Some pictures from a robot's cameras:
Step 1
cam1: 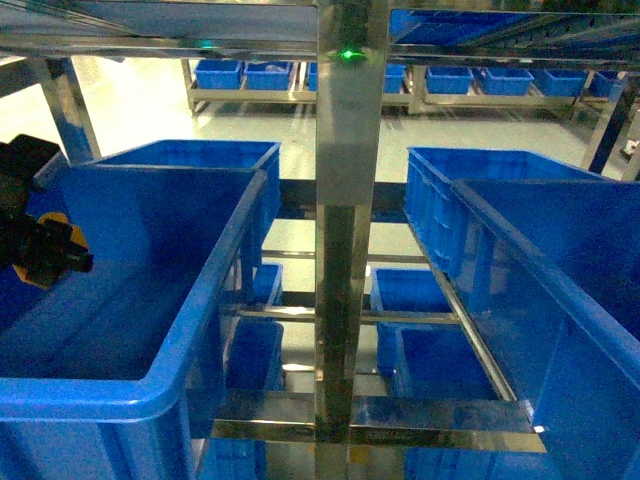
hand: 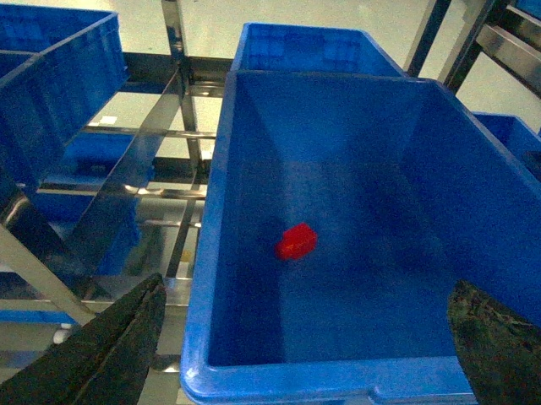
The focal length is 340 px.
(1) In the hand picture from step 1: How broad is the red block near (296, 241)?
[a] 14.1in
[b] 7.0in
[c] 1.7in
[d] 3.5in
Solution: [c]
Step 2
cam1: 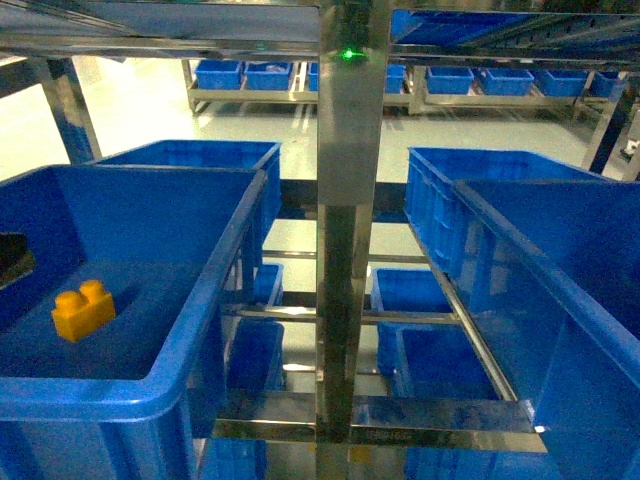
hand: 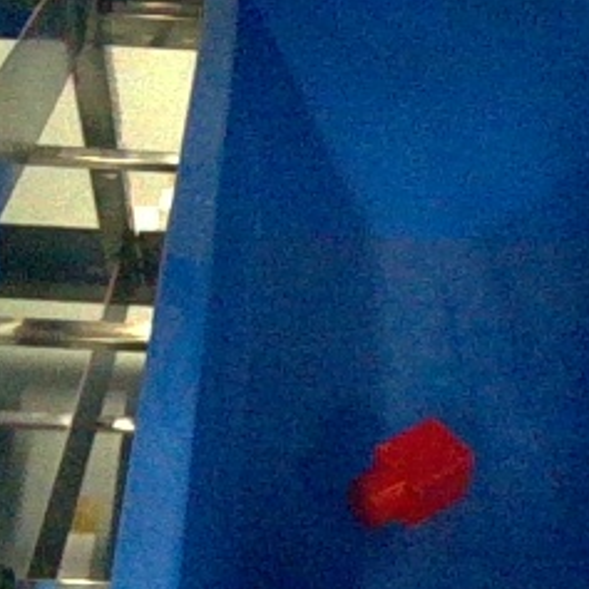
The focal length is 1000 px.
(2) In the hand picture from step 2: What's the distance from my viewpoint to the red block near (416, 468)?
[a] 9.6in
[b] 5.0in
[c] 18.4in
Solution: [c]
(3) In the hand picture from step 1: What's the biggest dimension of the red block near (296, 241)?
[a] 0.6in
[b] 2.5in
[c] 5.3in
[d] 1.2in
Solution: [b]
